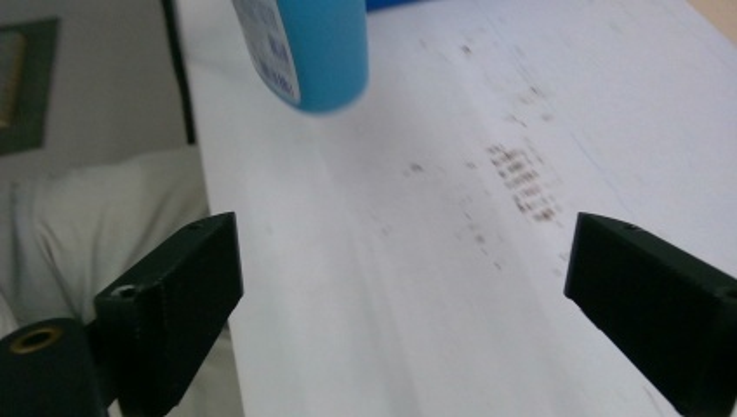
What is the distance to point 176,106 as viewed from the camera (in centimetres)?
114.6

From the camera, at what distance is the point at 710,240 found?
0.891ft

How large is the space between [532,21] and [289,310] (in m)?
0.358

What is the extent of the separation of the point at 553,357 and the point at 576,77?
0.818ft

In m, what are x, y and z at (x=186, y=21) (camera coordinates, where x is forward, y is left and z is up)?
(0.383, 0.185, 0.190)

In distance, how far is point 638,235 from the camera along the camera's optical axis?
8.1cm

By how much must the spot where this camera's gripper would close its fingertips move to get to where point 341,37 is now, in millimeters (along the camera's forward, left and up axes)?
(23, 18, 68)

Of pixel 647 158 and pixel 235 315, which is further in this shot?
pixel 647 158

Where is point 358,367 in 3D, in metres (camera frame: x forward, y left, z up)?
(0.238, 0.006, -0.101)

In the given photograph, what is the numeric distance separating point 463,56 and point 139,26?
55.04 inches

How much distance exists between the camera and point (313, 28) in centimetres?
13.0

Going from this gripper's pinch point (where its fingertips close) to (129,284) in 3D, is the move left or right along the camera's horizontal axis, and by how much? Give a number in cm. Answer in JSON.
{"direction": "left", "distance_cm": 4.9}

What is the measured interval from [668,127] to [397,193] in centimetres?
24.0

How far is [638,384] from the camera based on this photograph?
0.230 meters

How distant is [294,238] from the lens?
27.7 centimetres

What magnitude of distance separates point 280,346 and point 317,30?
0.193 meters

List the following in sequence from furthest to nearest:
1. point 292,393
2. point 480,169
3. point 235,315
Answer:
point 480,169 → point 235,315 → point 292,393

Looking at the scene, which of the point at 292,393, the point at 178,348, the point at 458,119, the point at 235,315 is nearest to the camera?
the point at 178,348

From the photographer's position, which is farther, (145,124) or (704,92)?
(145,124)

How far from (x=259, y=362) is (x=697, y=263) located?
0.232 m

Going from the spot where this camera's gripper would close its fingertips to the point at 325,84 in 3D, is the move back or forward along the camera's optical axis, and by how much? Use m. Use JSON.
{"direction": "forward", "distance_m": 0.034}

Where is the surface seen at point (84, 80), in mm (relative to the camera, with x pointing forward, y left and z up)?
(1209, 915, 410)

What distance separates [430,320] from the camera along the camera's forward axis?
0.819 ft

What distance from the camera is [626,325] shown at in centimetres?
8.1

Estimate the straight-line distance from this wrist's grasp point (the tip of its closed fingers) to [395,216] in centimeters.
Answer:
17.2

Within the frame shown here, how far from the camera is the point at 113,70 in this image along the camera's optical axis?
1223 mm
